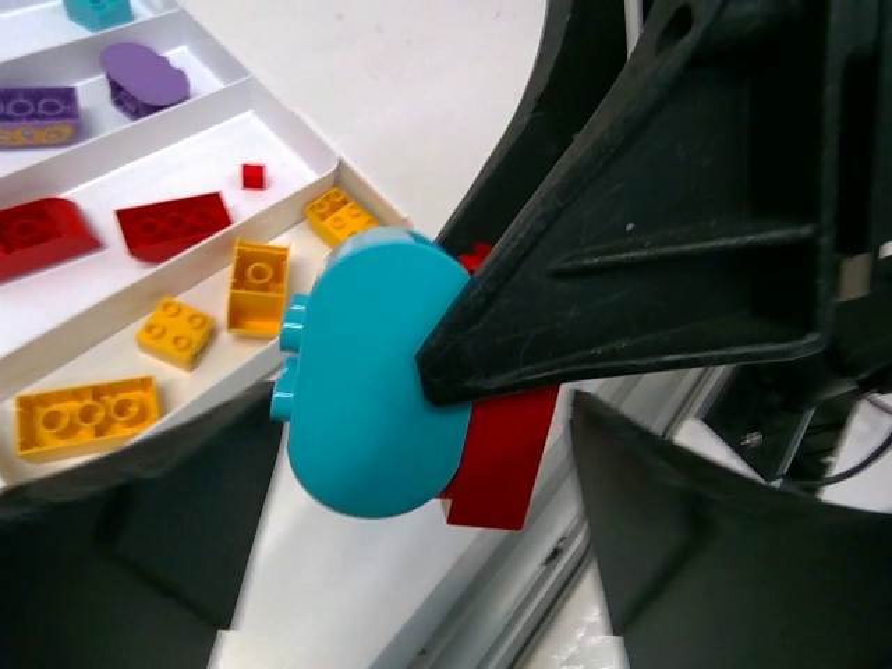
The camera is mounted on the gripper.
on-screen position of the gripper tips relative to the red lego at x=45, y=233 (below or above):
Below.
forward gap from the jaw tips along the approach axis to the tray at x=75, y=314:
10.9 cm.
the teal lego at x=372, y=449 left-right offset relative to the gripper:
0.9 cm left.
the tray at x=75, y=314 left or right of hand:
Left.
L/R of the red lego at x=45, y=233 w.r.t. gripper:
Left.
